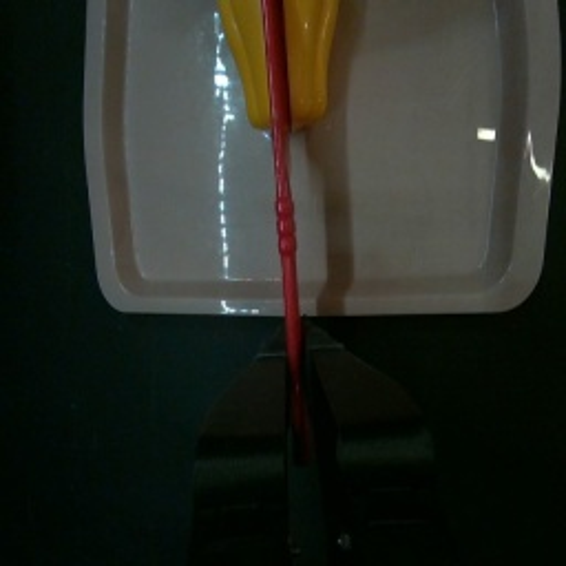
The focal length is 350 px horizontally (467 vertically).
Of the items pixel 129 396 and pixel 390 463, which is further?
pixel 129 396

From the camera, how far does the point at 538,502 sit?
0.15 metres

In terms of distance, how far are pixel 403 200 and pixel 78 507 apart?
0.728 ft

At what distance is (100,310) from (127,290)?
2.6 cm

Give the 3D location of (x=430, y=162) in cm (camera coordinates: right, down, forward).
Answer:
(6.3, -4.0, 14.8)

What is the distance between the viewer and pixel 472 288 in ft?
0.48

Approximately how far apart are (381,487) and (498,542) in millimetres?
122

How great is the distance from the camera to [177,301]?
17.1 cm

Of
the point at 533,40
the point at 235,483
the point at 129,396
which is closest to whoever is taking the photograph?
the point at 235,483

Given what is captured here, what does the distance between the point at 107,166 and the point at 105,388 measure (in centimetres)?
9.1

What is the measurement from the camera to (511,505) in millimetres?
150

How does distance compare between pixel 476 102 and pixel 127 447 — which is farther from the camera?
pixel 127 447

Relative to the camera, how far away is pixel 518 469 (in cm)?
14.9

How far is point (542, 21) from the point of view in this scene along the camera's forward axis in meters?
0.13

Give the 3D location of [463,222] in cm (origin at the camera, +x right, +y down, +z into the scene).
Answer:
(7.7, -2.0, 14.7)

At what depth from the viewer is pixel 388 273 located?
0.15m

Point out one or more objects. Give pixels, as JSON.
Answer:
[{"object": "squash", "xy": [308, 76]}, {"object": "long thin red knife", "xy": [284, 222]}]

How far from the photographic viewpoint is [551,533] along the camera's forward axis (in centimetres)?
14.7
